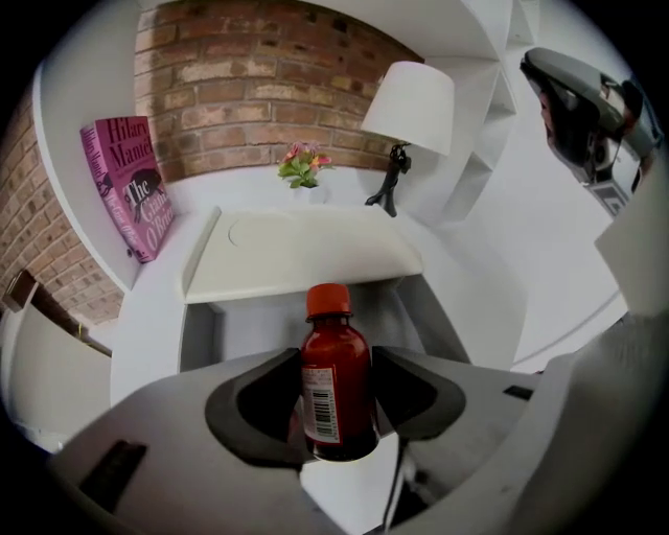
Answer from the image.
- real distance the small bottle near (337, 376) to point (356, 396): 2 centimeters
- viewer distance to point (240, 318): 16 centimeters
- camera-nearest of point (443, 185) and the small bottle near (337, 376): the small bottle near (337, 376)
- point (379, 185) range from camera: 49 centimeters
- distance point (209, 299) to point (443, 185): 51 centimeters
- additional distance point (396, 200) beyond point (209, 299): 33 centimeters
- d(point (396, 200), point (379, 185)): 9 centimeters
